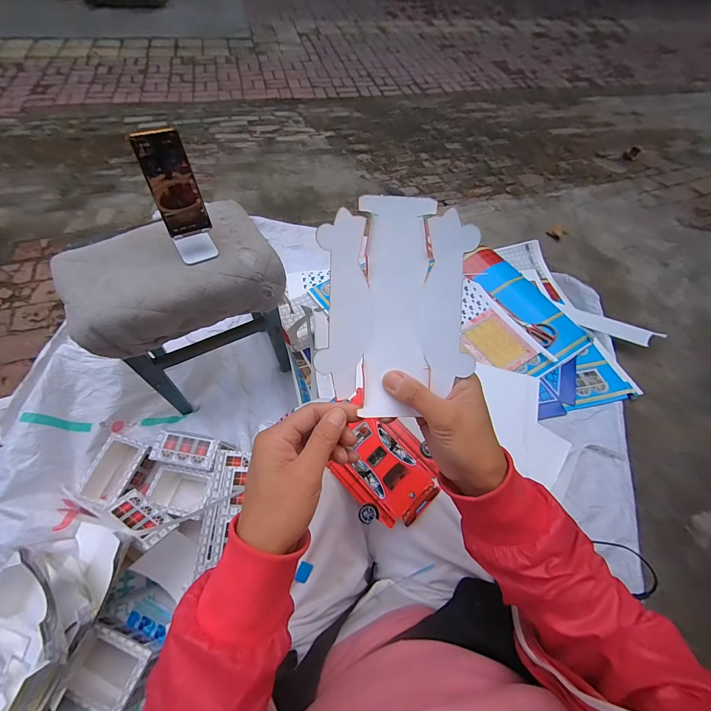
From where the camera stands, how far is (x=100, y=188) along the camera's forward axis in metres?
1.43

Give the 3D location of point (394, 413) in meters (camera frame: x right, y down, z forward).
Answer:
(0.032, 0.049, 0.284)

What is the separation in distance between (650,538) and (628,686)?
2.320 ft

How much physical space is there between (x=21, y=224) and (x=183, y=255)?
1.15m

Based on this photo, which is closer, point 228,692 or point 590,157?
point 228,692

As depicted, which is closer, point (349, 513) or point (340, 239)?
point (340, 239)

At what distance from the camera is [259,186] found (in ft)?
4.96

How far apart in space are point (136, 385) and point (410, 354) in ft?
2.90

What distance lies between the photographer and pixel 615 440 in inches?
34.15

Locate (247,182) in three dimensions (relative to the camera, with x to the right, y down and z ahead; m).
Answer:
(-0.486, -0.778, 1.529)

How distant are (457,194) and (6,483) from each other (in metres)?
1.74

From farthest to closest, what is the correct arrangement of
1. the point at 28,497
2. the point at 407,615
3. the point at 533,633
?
the point at 28,497
the point at 407,615
the point at 533,633

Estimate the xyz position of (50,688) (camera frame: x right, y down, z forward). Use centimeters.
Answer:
(-50.3, 55.0, 56.1)

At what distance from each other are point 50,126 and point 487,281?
7.886 ft

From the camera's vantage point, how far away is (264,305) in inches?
28.41

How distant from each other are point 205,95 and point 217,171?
3.531 feet

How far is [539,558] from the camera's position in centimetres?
26.2

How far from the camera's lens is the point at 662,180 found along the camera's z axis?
146.9cm

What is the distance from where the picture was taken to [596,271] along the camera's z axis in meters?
1.24

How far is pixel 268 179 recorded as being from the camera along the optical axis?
155.7cm

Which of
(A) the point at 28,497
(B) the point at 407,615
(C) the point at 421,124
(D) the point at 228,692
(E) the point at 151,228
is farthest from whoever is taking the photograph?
(C) the point at 421,124

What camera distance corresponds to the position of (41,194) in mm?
1367
